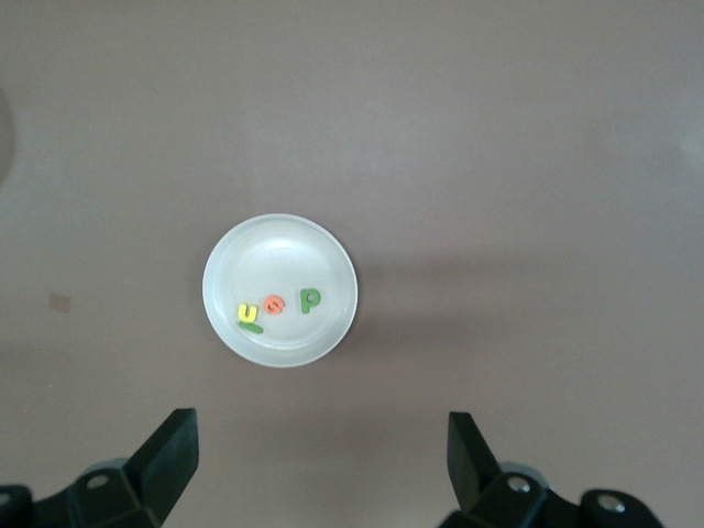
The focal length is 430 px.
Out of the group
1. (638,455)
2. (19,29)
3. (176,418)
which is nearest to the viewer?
(176,418)

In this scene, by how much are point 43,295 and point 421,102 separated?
1.859 ft

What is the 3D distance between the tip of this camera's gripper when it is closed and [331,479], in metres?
0.498

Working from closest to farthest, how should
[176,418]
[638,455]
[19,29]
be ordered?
[176,418]
[19,29]
[638,455]

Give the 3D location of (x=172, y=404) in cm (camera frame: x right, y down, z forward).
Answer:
(-25.6, 19.5, 59.4)

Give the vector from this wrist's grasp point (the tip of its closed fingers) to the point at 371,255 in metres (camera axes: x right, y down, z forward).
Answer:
(0.032, -0.073, 0.392)

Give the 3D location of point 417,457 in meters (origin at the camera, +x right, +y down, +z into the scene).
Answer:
(0.087, 0.266, 0.589)

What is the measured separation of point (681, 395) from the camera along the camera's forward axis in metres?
0.567

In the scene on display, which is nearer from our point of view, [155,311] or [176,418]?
[176,418]

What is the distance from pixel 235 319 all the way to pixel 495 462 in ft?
1.613

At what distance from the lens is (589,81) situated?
20.36 inches

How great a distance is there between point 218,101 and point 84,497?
0.519 metres

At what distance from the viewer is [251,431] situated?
59.5cm

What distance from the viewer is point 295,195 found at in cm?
54.8

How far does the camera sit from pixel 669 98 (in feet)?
1.696

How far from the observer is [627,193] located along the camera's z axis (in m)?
0.534

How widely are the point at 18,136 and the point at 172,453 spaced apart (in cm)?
61.1

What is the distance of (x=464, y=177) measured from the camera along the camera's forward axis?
0.538 m

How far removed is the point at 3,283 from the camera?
0.576 meters

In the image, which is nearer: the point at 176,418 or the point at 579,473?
the point at 176,418

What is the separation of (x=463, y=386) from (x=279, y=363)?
24.8 cm

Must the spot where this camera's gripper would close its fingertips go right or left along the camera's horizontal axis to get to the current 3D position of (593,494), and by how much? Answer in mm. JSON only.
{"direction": "right", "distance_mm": 68}

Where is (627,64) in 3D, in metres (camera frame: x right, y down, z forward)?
(0.332, -0.245, 0.513)

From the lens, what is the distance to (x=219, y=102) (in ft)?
1.753

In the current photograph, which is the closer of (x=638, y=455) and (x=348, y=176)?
(x=348, y=176)

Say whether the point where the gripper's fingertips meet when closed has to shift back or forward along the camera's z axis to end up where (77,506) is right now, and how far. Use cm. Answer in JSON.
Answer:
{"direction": "back", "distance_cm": 6.7}

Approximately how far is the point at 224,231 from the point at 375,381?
0.931ft
